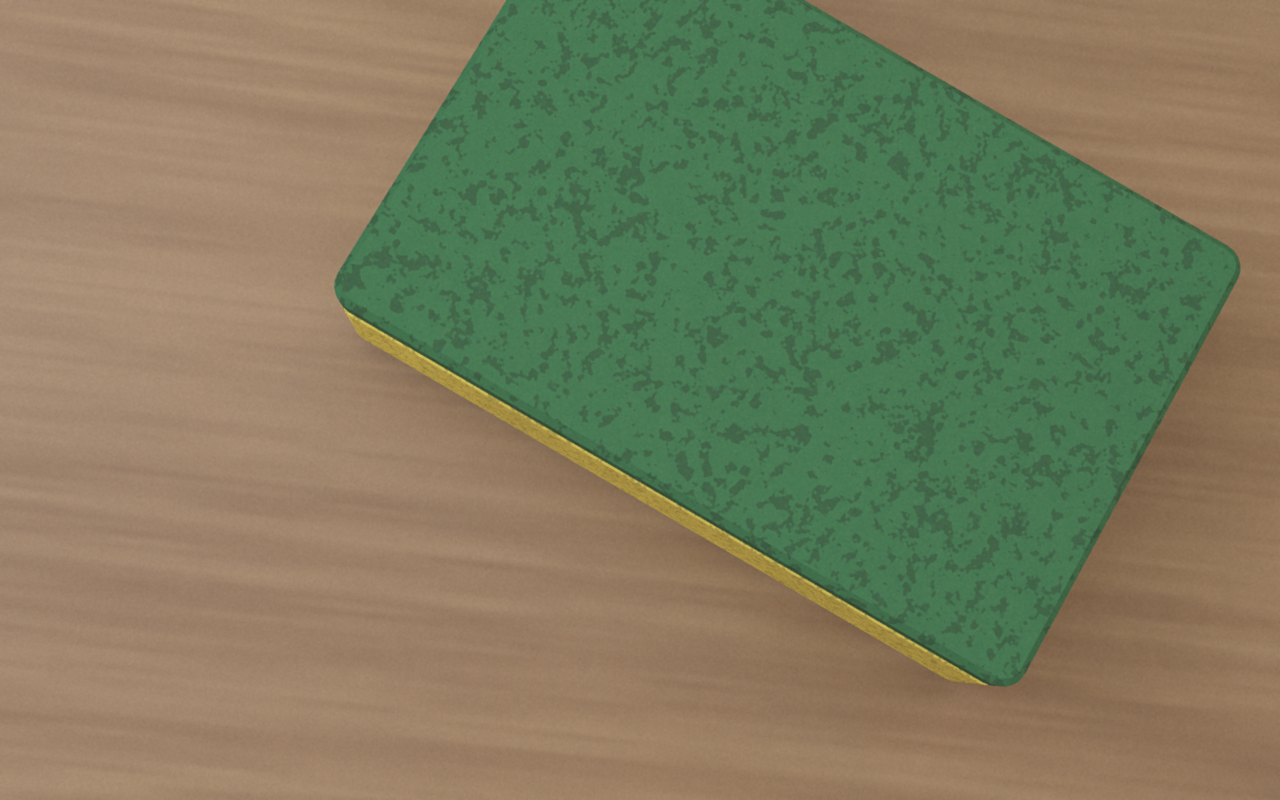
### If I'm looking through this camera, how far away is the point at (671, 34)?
0.239 metres or so.

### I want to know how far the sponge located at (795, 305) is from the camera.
Its depth is about 0.236 metres.

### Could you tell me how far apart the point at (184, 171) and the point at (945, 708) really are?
approx 0.131 metres

